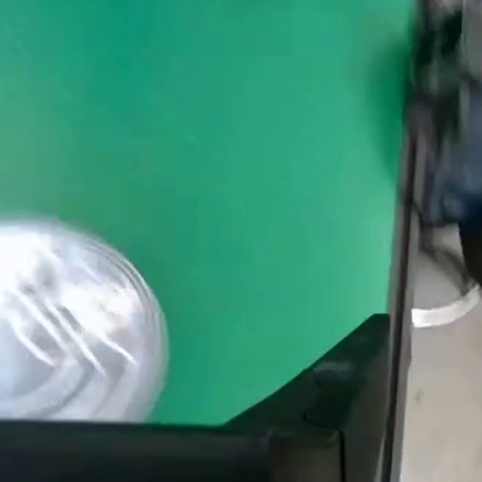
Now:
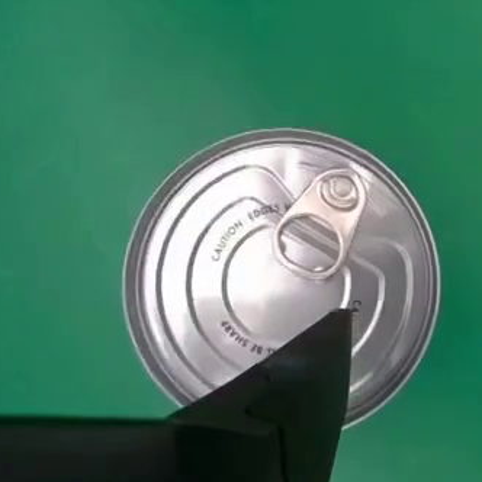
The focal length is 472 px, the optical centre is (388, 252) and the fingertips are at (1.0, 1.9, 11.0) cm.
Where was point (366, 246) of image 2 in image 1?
[102, 350]
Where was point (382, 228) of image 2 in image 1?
[120, 339]
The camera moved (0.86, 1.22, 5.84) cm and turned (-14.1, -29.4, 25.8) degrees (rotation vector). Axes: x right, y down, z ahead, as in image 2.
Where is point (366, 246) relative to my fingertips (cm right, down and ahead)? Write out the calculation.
Match in image 1: (102, 350)
Lens distortion: too large to triangulate
Estimated depth: about 13.4 cm
Right of the camera = (x - centre x) * depth / focal length = (366 - 388) * 13.4 / 472 = -0.6 cm
Down from the camera = (y - centre y) * depth / focal length = (246 - 252) * 13.4 / 472 = -0.2 cm
Offset = (right, down, depth) - fingertips = (-0.6, -0.2, 13.4) - (1.0, 1.9, 11.0) = (-1.6, -2.1, 2.4) cm
Between the fingers? no
